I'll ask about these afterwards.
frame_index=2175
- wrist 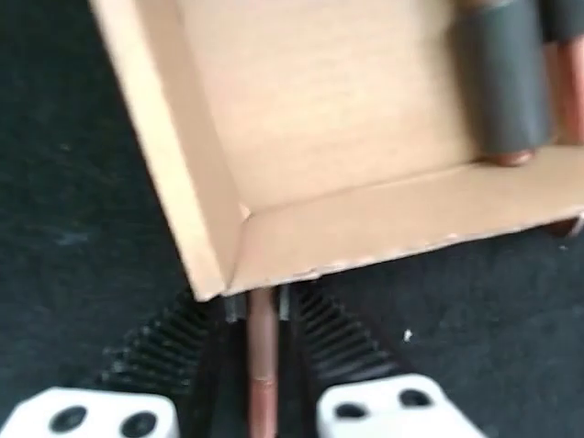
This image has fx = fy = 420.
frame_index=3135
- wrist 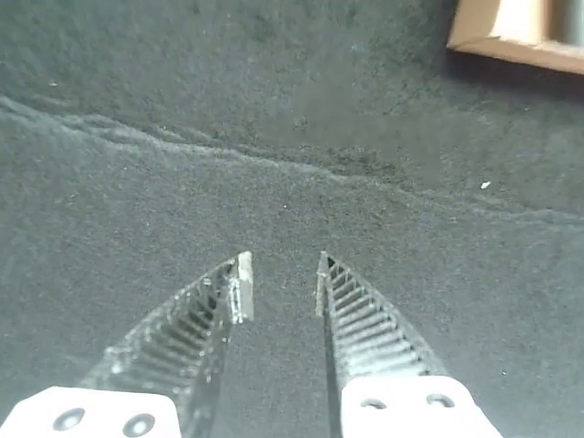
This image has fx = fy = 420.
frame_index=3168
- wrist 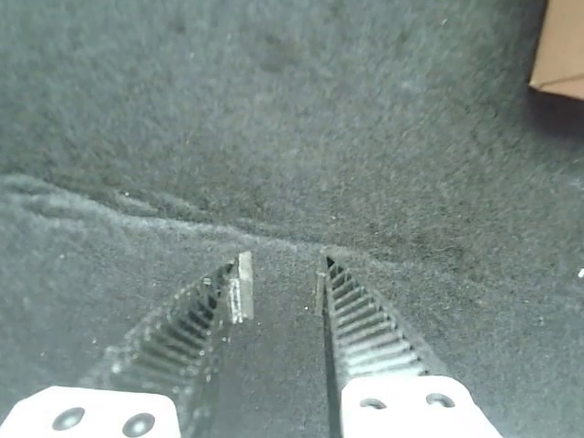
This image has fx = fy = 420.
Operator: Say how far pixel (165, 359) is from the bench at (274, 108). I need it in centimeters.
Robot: 8.1 cm.
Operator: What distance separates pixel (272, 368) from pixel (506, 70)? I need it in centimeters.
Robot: 12.8 cm.
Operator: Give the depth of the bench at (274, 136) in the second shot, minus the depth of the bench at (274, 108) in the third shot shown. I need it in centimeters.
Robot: 6.4 cm.
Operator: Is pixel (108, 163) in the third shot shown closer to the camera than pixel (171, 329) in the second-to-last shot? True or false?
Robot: False.
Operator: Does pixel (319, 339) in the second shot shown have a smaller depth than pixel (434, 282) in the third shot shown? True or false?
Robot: False.
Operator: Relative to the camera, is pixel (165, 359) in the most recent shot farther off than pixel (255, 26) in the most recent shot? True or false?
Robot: False.
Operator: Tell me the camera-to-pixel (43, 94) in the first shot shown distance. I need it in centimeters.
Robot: 8.7 cm.
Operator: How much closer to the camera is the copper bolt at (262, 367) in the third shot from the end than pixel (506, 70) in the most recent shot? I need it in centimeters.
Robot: 2.9 cm.
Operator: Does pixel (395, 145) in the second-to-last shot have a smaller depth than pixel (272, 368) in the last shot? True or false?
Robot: False.
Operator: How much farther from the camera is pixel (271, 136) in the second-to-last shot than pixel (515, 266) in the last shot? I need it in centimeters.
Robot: 4.2 cm.
